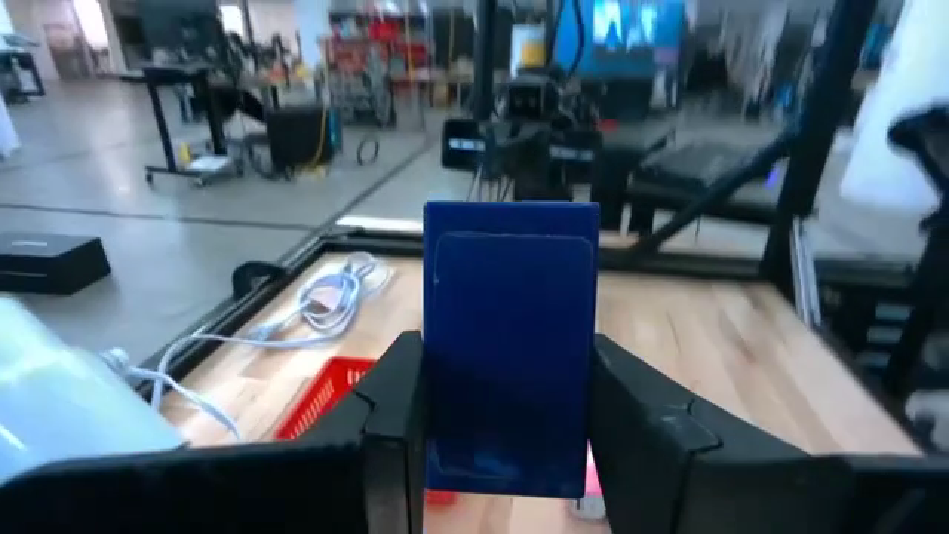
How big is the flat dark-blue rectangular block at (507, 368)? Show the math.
Real span: about 6.0 cm
Edges: (505, 495), (511, 203)
Span in the image = sqrt((511 - 505)^2 + (495 - 203)^2) = 292 px
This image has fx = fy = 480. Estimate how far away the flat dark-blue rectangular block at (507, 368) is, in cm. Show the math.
Distance from the camera = focal length * real span / span in the image = 480 * 6.0 / 292 = 9.9 cm
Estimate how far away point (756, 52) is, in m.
4.304
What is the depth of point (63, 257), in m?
2.341
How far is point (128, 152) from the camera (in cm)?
474.1
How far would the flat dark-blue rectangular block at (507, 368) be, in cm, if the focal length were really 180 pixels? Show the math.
Distance from the camera = focal length * real span / span in the image = 180 * 6.0 / 292 = 3.7 cm
